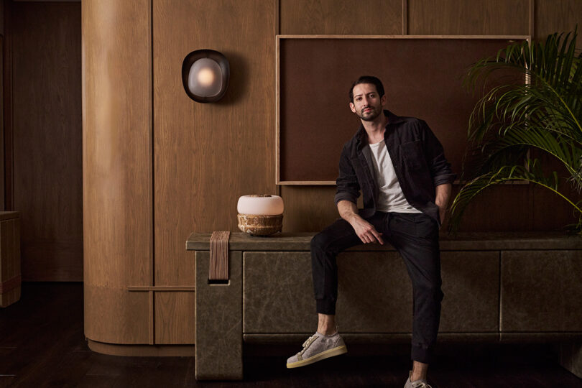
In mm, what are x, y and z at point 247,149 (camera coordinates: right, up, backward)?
(-248, 256, -2834)

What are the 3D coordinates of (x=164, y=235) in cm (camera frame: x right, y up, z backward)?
(-72, -23, -282)

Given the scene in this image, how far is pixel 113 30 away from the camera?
9.12 feet

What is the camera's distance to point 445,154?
280 centimetres

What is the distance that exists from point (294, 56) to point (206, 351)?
5.38ft

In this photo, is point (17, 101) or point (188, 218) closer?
point (188, 218)

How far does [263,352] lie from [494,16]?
2324 mm

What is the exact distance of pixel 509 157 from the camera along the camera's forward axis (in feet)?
8.93

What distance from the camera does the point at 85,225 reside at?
9.62ft

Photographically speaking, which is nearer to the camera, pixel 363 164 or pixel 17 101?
pixel 363 164

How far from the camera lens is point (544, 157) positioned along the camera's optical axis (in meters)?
2.85

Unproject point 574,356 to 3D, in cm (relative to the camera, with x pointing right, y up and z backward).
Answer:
(144, -83, -253)

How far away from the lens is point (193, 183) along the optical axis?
9.24 ft

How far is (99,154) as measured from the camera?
2826 mm

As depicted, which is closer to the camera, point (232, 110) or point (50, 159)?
point (232, 110)

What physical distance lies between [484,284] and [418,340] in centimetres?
52

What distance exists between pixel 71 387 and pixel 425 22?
2.63 m

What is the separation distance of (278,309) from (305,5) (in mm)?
1678

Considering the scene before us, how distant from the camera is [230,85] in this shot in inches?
111

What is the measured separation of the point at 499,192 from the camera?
2867 millimetres

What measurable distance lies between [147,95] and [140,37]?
33 centimetres
